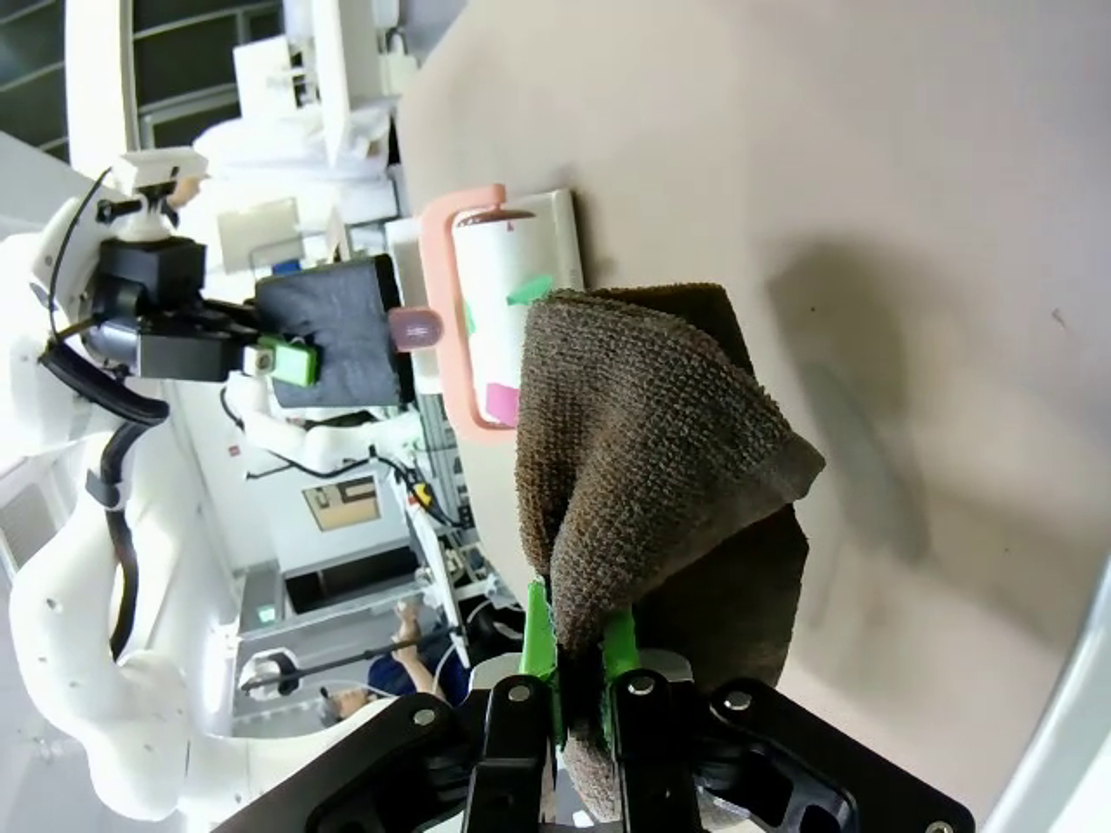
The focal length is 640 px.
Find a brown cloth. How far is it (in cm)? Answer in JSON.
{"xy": [662, 467], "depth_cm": 12.7}
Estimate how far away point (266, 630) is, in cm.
503.6
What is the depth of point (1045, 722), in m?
0.099
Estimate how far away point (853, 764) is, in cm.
8.0
